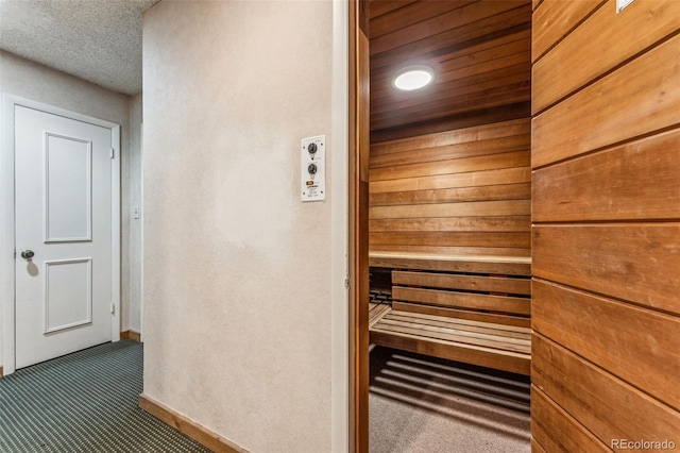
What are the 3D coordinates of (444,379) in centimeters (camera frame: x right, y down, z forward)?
(80, 117, 221)

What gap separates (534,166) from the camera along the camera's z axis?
0.98 metres

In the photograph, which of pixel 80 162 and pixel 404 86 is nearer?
pixel 404 86

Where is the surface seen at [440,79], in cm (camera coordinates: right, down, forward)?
(75, -110, 216)

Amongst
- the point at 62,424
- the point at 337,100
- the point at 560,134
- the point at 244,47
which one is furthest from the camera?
the point at 62,424

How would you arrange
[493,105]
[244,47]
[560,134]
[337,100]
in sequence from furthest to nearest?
[493,105] > [244,47] > [337,100] > [560,134]

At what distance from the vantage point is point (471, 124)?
2631mm

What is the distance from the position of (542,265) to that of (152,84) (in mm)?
2203

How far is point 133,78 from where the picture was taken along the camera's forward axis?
104 inches

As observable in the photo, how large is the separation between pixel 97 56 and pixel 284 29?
2.09m

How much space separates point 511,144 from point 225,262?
245cm

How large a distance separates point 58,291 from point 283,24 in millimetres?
2939

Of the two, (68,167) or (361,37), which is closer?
(361,37)

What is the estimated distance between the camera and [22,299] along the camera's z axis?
2.32 metres

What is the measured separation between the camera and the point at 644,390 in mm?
620

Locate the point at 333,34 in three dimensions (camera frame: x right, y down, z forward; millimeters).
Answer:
(-26, -709, 1066)

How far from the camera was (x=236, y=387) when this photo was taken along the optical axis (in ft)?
4.47

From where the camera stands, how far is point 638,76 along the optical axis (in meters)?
0.63

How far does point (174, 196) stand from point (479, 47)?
205cm

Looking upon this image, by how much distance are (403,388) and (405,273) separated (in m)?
0.84

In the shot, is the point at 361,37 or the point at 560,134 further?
the point at 361,37

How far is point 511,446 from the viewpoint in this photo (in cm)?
152

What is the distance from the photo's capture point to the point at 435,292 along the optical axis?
89.1 inches
